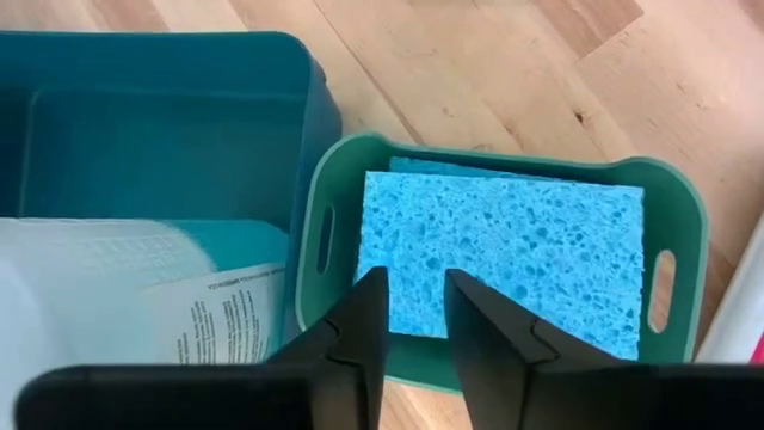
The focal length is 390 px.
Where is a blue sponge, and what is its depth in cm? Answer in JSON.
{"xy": [542, 237], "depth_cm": 14.1}
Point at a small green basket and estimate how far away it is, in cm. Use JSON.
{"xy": [420, 366], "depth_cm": 17.1}
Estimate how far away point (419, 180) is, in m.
0.151
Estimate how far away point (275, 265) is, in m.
0.191
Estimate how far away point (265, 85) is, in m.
0.221
